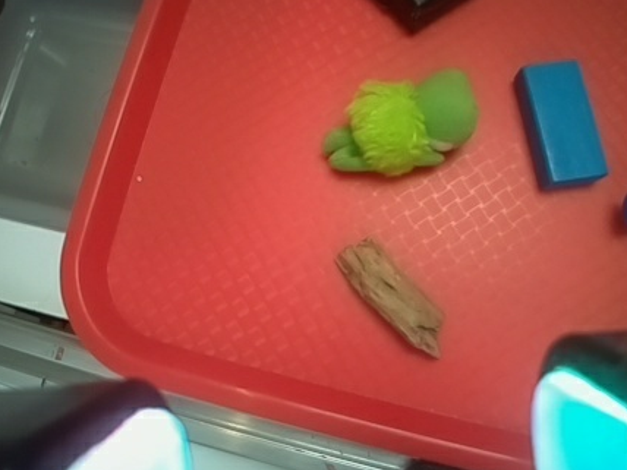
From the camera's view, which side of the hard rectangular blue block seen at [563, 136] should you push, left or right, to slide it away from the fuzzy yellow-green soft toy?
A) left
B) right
A)
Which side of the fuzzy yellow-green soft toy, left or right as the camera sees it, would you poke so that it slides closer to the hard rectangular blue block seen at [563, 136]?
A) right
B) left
B)
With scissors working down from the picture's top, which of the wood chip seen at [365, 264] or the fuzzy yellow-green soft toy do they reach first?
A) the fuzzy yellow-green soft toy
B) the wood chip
A)
